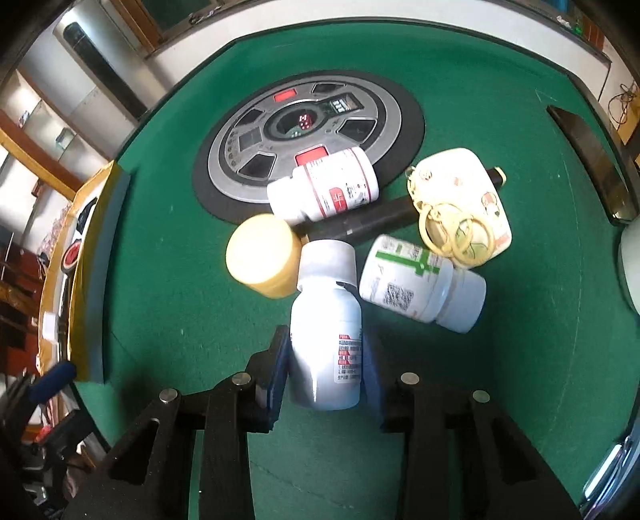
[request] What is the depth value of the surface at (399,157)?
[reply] 16.0cm
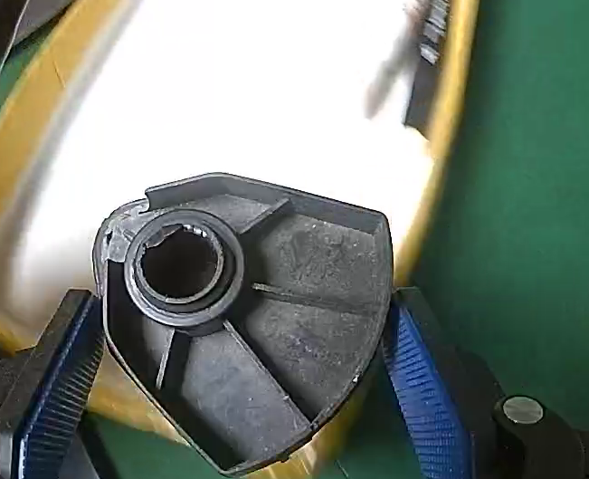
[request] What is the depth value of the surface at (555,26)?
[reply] 23.6cm
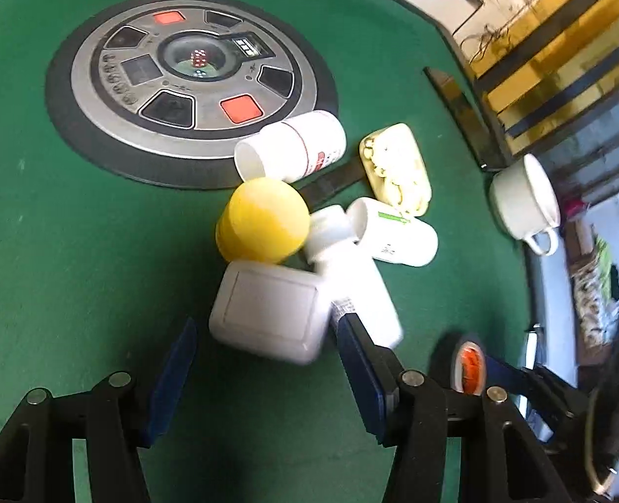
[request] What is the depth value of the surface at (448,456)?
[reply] 18.3cm
